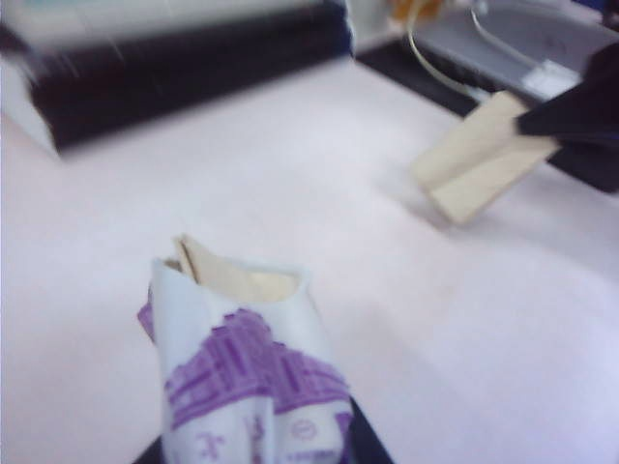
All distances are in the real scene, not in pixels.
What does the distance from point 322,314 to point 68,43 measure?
213mm

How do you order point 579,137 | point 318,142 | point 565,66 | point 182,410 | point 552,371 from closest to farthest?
point 182,410, point 552,371, point 579,137, point 318,142, point 565,66

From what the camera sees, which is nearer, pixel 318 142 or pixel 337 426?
pixel 337 426

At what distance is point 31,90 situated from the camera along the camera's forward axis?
23.8cm

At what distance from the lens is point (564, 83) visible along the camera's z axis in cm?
42.6

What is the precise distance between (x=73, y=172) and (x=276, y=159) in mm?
120

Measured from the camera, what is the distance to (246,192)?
265 millimetres

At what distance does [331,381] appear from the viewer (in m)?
0.09

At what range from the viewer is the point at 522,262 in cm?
27.0

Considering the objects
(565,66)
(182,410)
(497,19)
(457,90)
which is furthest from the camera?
(497,19)

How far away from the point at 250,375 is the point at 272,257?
15.5 cm

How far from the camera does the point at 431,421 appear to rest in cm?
18.7

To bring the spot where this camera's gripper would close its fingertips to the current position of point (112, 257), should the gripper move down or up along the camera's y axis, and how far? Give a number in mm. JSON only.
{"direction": "up", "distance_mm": 26}

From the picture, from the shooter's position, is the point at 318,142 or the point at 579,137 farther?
the point at 318,142

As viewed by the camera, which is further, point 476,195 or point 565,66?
point 565,66

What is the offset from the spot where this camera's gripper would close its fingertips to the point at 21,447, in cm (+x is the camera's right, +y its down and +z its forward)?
(-9.2, 3.6, 5.5)

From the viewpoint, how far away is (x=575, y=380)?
0.22m

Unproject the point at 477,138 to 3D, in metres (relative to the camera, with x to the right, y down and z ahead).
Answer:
(0.097, -0.058, 0.269)

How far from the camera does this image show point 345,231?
0.26 m

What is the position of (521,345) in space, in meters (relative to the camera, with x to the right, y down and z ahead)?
(0.104, 0.057, 0.225)

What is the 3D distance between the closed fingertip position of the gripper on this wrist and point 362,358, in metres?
0.11

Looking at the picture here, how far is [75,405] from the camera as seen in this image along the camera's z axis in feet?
0.54

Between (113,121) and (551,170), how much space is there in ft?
1.07

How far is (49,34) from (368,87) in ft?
0.81

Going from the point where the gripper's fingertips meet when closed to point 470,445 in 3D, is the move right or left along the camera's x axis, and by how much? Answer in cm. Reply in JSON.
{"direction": "right", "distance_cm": 7.3}

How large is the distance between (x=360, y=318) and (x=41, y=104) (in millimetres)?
207

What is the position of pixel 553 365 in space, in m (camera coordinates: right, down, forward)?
(0.118, 0.066, 0.220)
